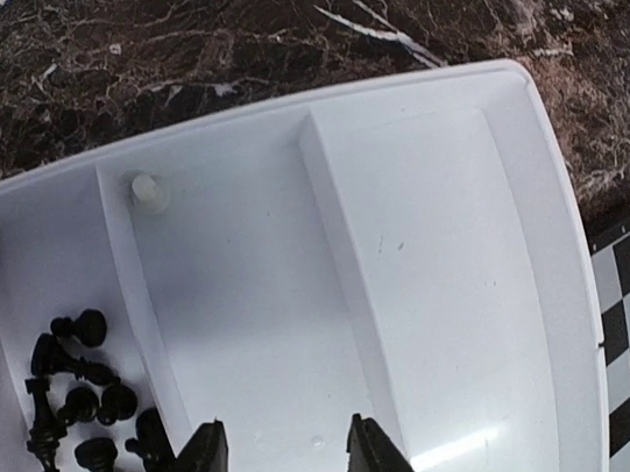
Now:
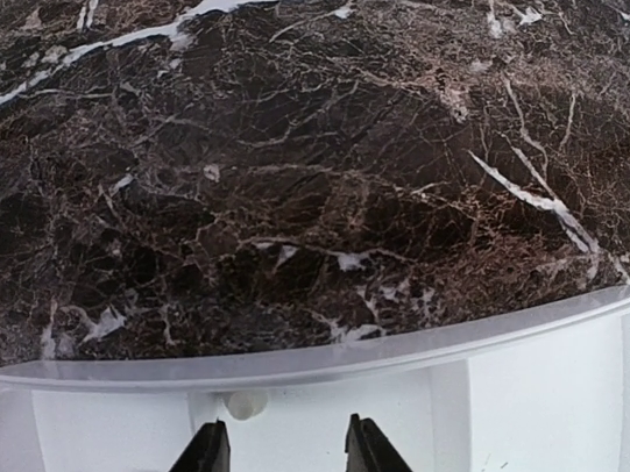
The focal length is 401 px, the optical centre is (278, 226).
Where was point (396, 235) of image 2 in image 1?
[259, 66]
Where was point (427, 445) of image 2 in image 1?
[317, 226]
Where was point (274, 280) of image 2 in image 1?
[166, 111]
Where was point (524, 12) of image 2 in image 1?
out of view
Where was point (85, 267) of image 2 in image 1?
[23, 137]
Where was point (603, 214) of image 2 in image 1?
[450, 42]
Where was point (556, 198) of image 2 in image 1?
[399, 32]
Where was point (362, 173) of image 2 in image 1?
[228, 30]
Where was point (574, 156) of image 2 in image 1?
[413, 3]
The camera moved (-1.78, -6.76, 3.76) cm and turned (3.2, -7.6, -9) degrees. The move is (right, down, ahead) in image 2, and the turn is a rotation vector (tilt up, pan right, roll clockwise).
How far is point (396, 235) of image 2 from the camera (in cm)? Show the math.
Same point in image 1: (259, 66)
Lens distortion: too large to triangulate
Depth ~ 14.4 cm
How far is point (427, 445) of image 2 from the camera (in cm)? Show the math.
Same point in image 1: (317, 226)
Lens distortion: too large to triangulate
Depth ~ 12.6 cm
